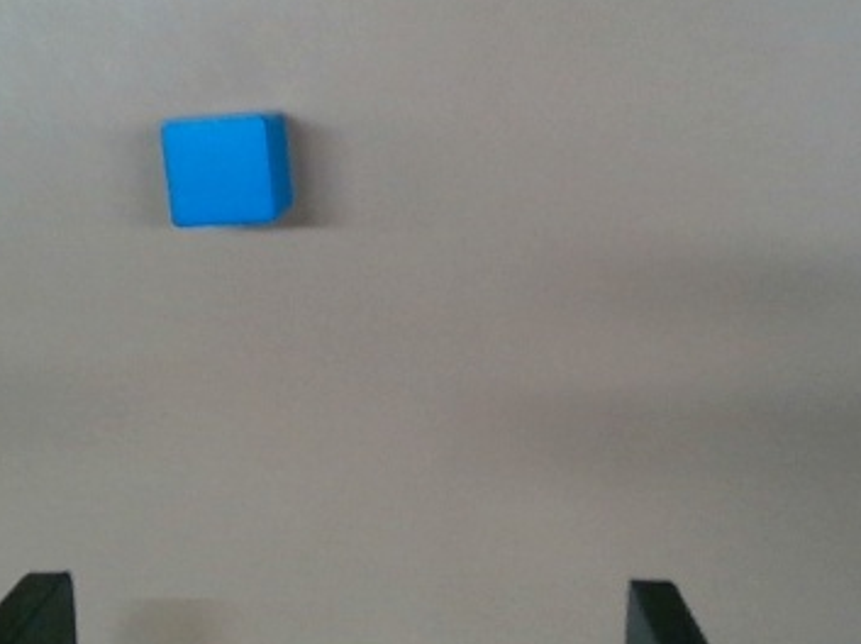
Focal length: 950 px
Operator: Which way do we move the blue block at pixel (230, 169) to line it up with the gripper, right or left in the photo?
Robot: right
Operator: In which vertical direction within the image would the gripper move away from the blue block at pixel (230, 169)?
Robot: down
